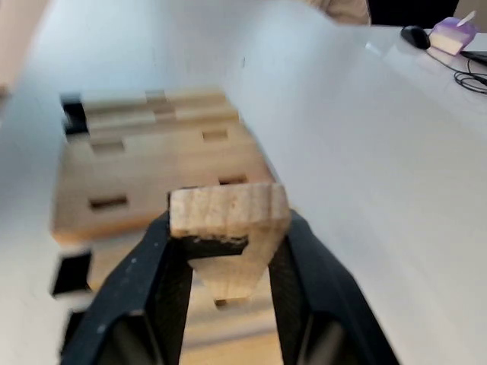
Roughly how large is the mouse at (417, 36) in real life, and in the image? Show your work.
Real span ≈ 9.0 cm
Endpoints: (403, 27), (430, 45)
Span in the image = √((430 - 403)² + (45 - 27)²) = 32 px
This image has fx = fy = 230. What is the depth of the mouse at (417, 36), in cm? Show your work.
Depth = focal length × real span / span in the image = 230 × 9.0 / 32 = 64.7 cm
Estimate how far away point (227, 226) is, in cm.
6.2
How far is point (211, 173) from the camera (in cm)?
26.1
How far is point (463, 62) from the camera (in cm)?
61.0
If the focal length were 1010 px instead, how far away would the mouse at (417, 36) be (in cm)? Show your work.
Depth = focal length × real span / span in the image = 1010 × 9.0 / 32 = 284.1 cm
